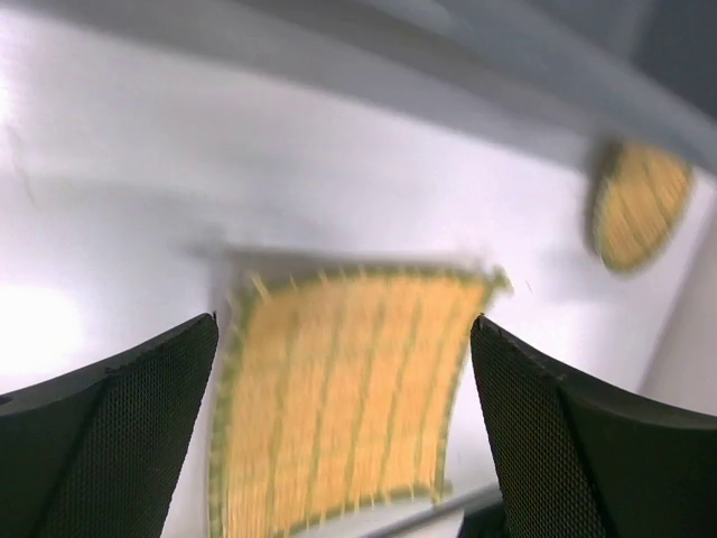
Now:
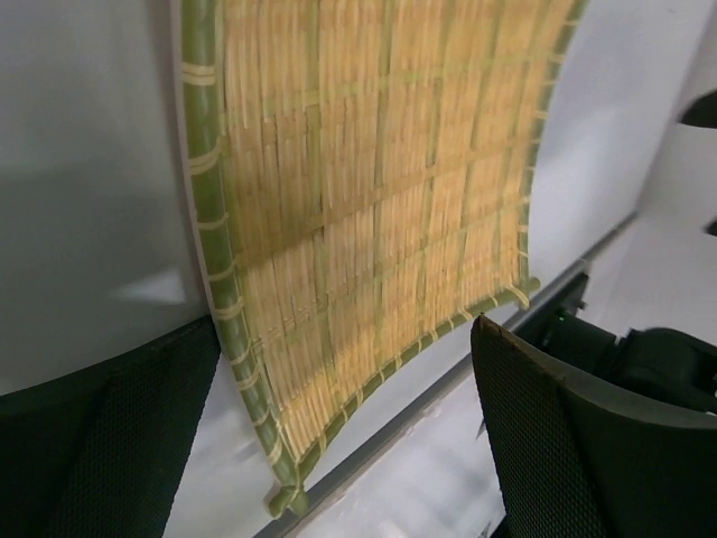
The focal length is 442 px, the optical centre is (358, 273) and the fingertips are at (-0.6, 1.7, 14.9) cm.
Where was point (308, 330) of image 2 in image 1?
[260, 477]
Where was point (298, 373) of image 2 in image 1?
[246, 503]
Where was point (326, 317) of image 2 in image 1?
[273, 473]
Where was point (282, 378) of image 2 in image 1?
[236, 502]
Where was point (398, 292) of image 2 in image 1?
[330, 468]
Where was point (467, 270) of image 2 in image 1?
[390, 463]
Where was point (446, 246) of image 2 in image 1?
[373, 445]
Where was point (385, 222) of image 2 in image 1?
[325, 425]
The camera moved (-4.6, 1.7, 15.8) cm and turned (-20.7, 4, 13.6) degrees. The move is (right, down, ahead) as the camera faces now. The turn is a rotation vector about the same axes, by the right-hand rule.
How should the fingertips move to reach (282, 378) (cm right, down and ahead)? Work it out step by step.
Same point in image 1: (236, 502)
Lens distortion: small, but the point shifts too little to triangulate reliably
Depth by eye ≈ 16.9 cm
Right of the camera = (x - centre x) × depth / focal length = (282 - 358) × 16.9 / 442 = -2.9 cm
Down from the camera = (y - centre y) × depth / focal length = (378 - 273) × 16.9 / 442 = 4.0 cm
Offset = (right, down, depth) - fingertips = (-2.9, 4.0, 16.9) - (-0.6, 1.7, 14.9) = (-2.3, 2.3, 2.0) cm
Would closing now pinch that exact spot? no
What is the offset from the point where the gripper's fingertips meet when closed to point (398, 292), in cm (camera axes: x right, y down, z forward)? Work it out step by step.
Same point in image 1: (330, 468)
Lens distortion: small
Without the rotation = (330, 468) rotated by (20.7, -4, -13.6) degrees = (327, 303)
Shift in x = 327 - 398 = -71 px
Pixels from centre = 327 - 358 = -31 px
Depth = (focal length × move right - pixels from centre × move ahead) / shift = (442 × (-4.6) - (-31) × 15.8) / (-71) = (-2033.2 - (-489.8)) / (-71) = -1543.4 / (-71) = 21.7 cm
Right of the camera = (x - centre x) × depth / focal length = (398 - 358) × 21.7 / 442 = 2.0 cm
Down from the camera = (y - centre y) × depth / focal length = (292 - 273) × 21.7 / 442 = 0.9 cm
Offset = (right, down, depth) - fingertips = (2.0, 0.9, 21.7) - (-0.6, 1.7, 14.9) = (2.6, -0.8, 6.8) cm
Would closing now pinch that exact spot? no
